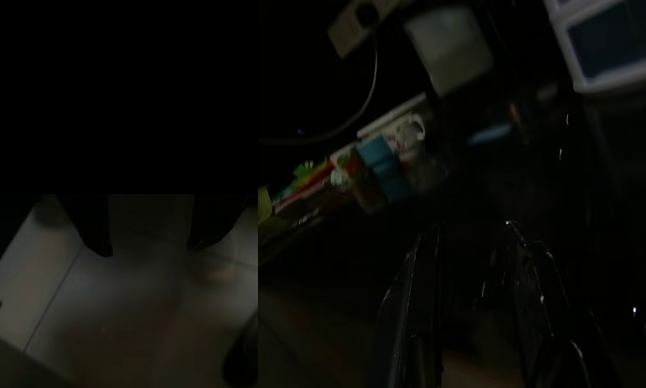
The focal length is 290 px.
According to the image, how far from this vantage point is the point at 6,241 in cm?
78.5

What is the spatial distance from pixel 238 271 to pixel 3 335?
56.5 cm

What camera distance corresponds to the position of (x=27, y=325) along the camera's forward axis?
70.0 cm

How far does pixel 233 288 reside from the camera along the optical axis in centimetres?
56.8

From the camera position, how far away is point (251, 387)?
504 mm

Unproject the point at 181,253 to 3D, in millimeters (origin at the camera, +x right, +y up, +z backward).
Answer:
(114, 81, -629)

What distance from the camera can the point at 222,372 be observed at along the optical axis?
0.526 meters

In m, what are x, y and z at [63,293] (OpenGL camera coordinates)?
(-0.160, -0.007, -0.695)

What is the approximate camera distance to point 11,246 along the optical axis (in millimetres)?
796

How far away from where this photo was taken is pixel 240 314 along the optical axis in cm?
54.8

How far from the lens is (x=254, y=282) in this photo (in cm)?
55.7

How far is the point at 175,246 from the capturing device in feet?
2.105

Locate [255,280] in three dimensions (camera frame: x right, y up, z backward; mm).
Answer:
(245, 20, -557)
